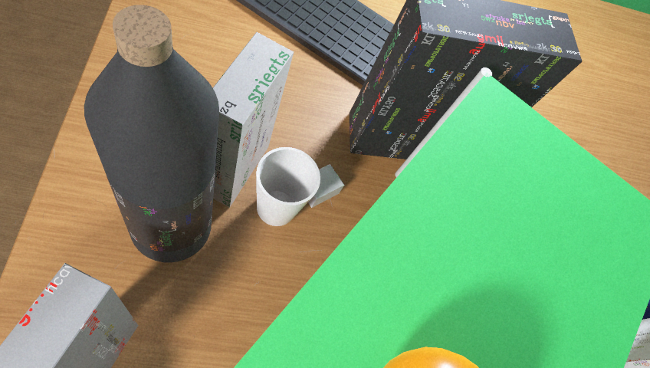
Is it the case that the bottle seen at (155, 136) is closer to the camera than the spot at (276, 196)?
yes
From the camera, how far is the spot at (250, 351)? Tell me briefly.
About 28.4 cm from the camera.
the depth at the box seen at (247, 112)? Answer in a sentence.
The depth is 39.8 cm.
the depth at the spot at (142, 344)? Tell me briefly.
Around 46.8 cm.
Tell me the distance from the camera to the cup seen at (285, 184). Answer in a sentence.
The depth is 55.7 cm.
So how far away from us is the spot at (517, 40) in this picture? Tell me briefly.
About 45.1 cm from the camera.
What distance separates the spot at (103, 174) from the camera? Tell me briefly.
Close to 53.2 cm.
I'd like the distance from the camera to the spot at (557, 241). Answer in a sentence.
The spot at (557, 241) sits about 37.4 cm away.
